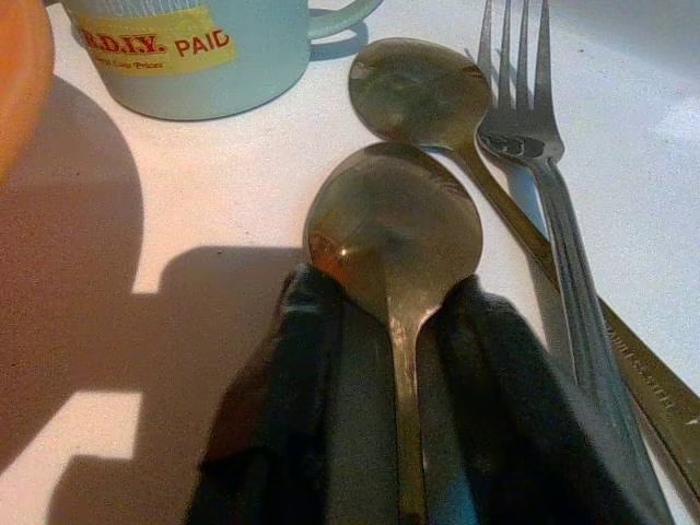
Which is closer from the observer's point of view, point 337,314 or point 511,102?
point 337,314

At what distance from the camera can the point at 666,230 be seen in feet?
0.39

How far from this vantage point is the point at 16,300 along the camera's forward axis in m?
0.11

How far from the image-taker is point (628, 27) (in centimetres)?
15.9

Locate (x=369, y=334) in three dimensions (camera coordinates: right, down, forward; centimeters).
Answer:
(0.3, 1.5, 9.3)

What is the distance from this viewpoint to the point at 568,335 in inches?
3.87

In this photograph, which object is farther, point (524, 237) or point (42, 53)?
point (524, 237)

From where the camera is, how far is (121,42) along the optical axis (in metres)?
0.12

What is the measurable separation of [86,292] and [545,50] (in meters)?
0.16

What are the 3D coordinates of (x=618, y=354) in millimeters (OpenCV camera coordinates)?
(56, 20, 94)

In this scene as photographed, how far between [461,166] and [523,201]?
0.02m

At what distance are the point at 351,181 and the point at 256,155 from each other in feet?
0.12

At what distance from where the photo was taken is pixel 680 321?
0.10 meters

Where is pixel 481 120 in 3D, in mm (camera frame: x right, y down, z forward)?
(39, -44, 138)

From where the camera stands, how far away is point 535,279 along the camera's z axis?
0.348ft

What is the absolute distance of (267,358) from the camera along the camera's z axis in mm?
70

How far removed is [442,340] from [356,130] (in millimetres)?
79

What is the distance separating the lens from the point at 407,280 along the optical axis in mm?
95

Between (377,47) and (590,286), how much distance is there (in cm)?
11.1

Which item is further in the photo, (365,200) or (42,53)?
(365,200)

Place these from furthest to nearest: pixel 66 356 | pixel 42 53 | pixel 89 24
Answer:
pixel 89 24 > pixel 66 356 > pixel 42 53

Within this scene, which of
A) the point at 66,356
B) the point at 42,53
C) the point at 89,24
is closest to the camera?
the point at 42,53
